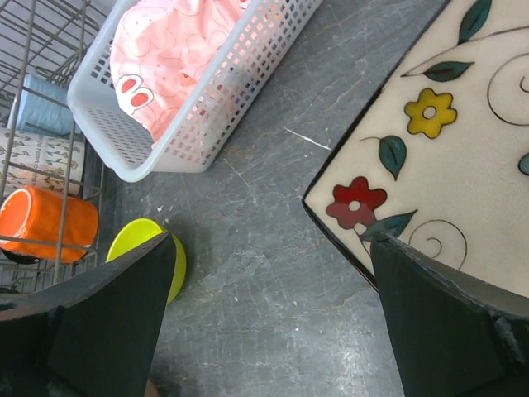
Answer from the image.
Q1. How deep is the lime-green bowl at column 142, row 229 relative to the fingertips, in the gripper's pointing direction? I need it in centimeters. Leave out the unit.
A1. 16.7

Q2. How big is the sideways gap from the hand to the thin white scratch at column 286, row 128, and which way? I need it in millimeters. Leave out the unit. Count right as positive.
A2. 13

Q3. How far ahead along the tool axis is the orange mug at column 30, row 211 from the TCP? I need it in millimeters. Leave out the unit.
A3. 172

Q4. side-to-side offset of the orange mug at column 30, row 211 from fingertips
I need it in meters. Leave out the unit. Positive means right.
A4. -0.288

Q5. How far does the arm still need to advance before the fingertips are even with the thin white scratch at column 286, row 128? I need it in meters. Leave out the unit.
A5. 0.238

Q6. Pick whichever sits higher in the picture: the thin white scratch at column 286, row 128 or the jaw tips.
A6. The thin white scratch at column 286, row 128.

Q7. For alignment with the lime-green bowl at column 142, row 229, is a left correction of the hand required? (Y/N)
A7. Y.

